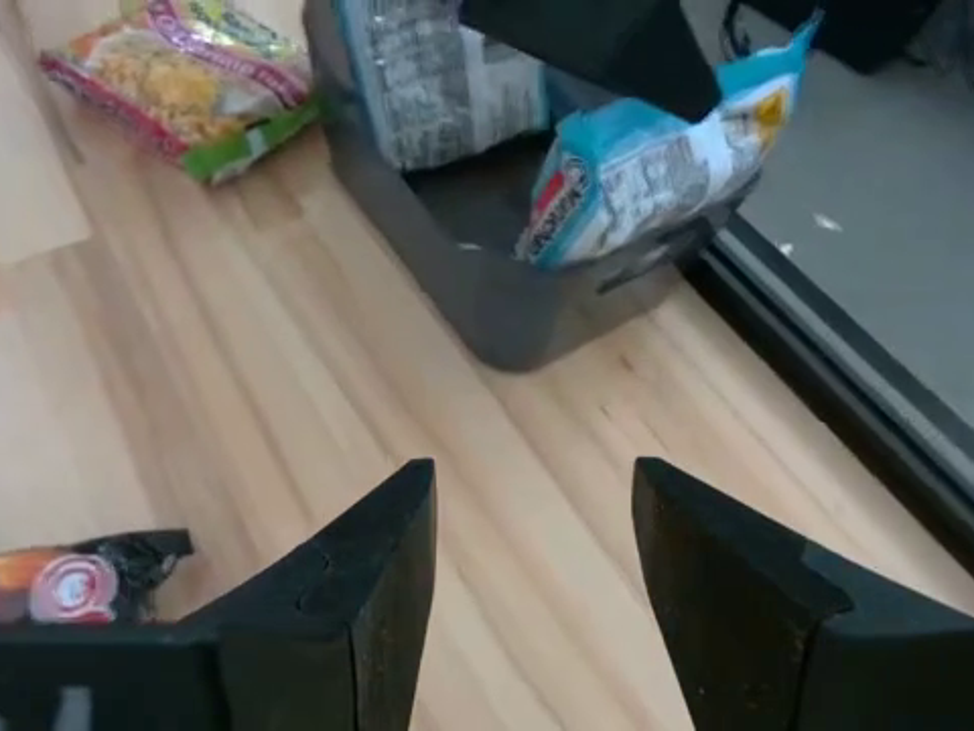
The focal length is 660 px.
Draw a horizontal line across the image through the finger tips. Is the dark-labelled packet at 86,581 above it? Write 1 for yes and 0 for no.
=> 0.
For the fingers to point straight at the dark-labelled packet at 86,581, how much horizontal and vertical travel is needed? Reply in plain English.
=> 13.6 cm left and 8.0 cm down, then it's aligned.
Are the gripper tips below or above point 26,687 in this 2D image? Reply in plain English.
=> In the 2D image, the gripper tips are above point 26,687.
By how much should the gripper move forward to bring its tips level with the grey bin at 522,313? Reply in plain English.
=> Close to 16.3 cm.
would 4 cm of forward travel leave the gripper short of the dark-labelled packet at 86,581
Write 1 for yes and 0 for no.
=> 1
